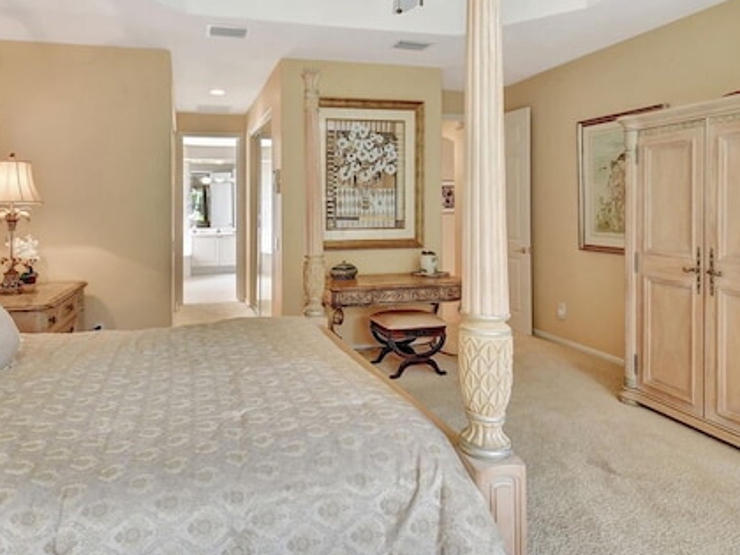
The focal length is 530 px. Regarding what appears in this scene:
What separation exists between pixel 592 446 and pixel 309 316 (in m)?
1.67

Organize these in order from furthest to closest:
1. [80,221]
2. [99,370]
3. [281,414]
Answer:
[80,221]
[99,370]
[281,414]

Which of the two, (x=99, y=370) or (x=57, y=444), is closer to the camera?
(x=57, y=444)

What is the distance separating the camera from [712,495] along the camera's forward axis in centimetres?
258

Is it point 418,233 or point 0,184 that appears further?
point 418,233

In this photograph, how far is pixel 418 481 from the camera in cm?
131

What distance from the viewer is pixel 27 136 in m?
3.72

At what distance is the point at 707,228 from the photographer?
3145 millimetres

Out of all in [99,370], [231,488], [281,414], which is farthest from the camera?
[99,370]

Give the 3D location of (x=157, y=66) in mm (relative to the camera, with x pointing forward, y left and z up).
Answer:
(4027, 1707, 1694)

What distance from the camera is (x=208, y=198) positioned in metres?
10.5

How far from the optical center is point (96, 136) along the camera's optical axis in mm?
3893

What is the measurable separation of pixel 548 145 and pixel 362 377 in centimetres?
417

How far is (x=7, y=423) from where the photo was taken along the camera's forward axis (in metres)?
1.40

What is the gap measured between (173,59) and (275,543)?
13.9ft

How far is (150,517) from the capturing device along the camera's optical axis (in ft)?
3.65

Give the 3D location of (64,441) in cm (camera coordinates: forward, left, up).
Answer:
(131, 79, -42)

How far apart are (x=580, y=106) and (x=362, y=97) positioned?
1928mm

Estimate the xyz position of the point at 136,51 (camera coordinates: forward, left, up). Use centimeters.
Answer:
(396, 186, 179)

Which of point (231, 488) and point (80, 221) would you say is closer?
point (231, 488)

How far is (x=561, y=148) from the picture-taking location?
16.9ft

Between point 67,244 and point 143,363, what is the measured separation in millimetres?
2504

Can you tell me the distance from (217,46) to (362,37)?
1156mm
